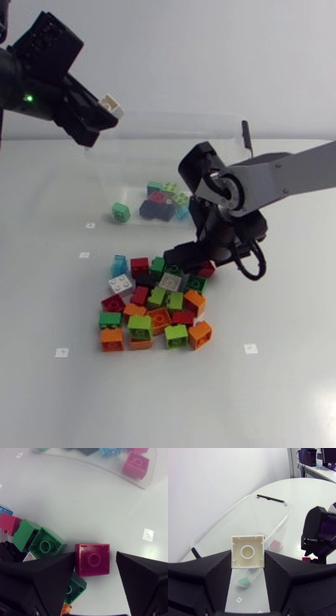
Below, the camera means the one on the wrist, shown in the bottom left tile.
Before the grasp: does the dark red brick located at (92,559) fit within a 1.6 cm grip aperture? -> no
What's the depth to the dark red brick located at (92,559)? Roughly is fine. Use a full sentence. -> Looking through the camera, the dark red brick located at (92,559) is about 11 cm away.
